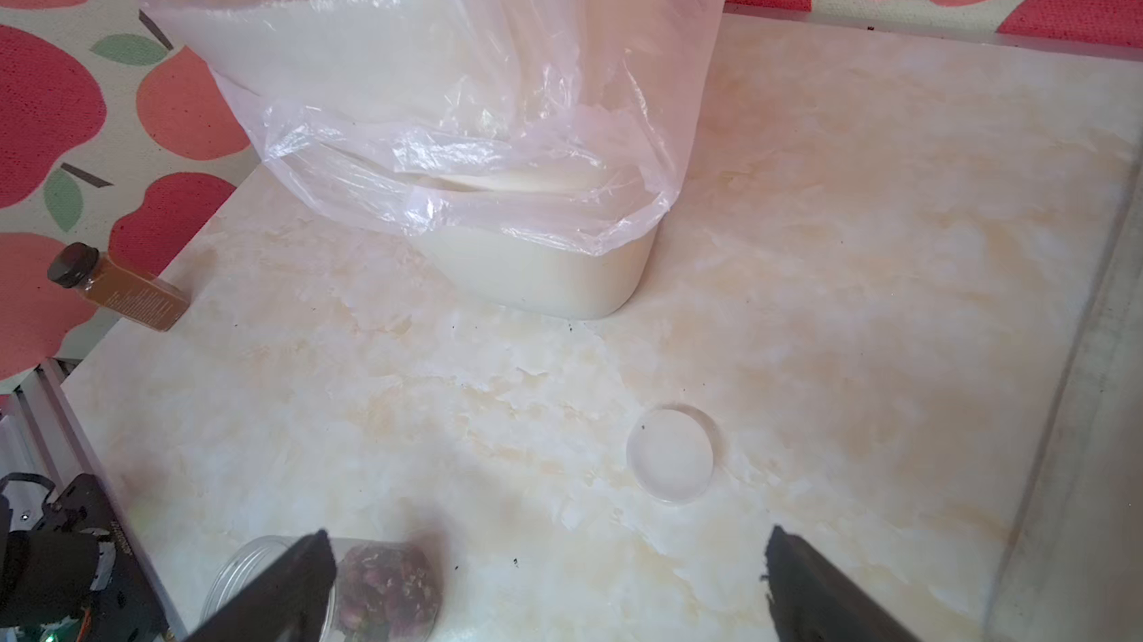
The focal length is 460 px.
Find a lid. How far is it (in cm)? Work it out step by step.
Pixel: (673, 455)
Endpoints: (653, 496), (693, 407)
Size in the image = sqrt((693 - 653)^2 + (496 - 407)^2) = 98 px
Actual size ≈ 6.2 cm
Depth = focal length * actual size / size in the image = 460 * 6.2 / 98 = 29.1 cm
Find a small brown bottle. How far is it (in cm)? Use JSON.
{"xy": [122, 288], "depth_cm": 47.5}
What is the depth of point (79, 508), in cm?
43.4
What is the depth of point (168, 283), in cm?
52.9
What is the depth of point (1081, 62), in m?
0.342
